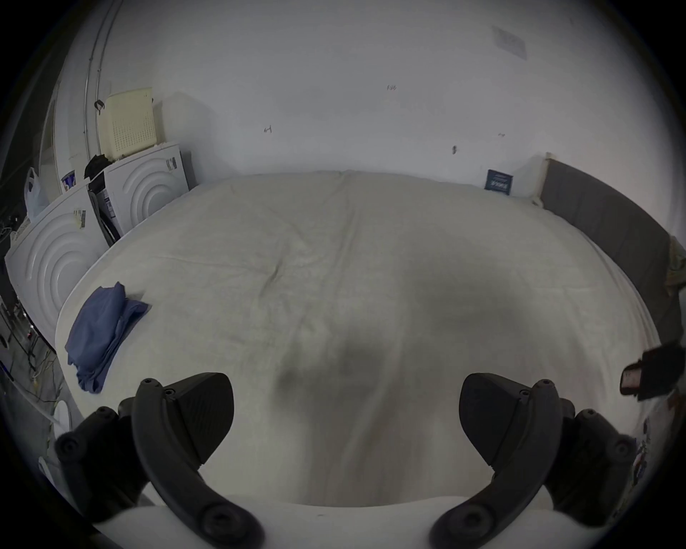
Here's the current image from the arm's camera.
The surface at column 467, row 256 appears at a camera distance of 342 mm.
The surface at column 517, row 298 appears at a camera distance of 257 mm.
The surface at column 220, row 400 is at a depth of 67 mm.
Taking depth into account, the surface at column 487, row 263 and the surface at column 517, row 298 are 92 mm apart.
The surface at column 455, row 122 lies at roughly 717 mm from the camera.
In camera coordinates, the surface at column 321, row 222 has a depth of 431 mm.
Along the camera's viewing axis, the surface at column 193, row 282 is 286 mm out.
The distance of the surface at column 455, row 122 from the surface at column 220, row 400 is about 1202 mm.
